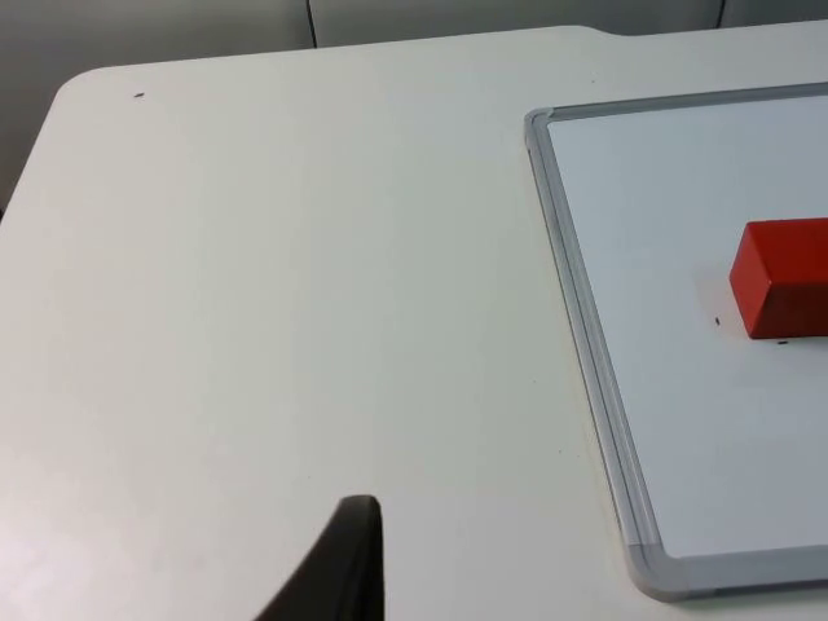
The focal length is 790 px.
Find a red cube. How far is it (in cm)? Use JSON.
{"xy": [783, 277], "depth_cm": 43.3}
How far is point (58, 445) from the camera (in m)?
0.46
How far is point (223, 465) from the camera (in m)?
0.45
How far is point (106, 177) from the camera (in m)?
0.62
